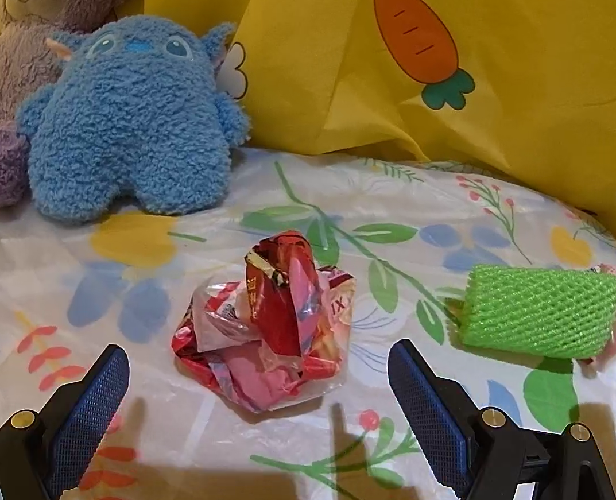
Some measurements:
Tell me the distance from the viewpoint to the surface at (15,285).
6.6 inches
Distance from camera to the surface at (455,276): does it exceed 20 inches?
no
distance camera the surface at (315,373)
5.0 inches
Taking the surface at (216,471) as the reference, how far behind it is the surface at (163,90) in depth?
3.9 inches
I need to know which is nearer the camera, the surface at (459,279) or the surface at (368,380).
the surface at (368,380)
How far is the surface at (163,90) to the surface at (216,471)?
9.8 inches
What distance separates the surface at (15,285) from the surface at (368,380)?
8.9 inches
